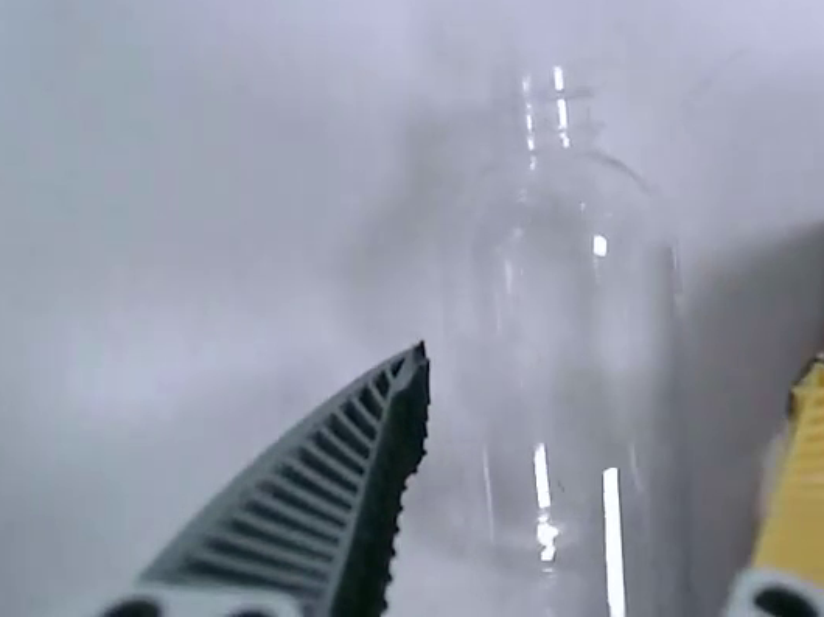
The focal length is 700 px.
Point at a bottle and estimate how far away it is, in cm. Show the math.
Pixel: (555, 462)
Edges: (445, 348), (673, 339)
Apparent span = √((673 - 445)² + (348 - 339)²) = 228 px
Actual span ≈ 5.0 cm
Depth = focal length · actual span / apparent span = 700 · 5.0 / 228 = 15.4 cm
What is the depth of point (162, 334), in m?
0.148
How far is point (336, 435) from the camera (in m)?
0.104
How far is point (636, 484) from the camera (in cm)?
15.7
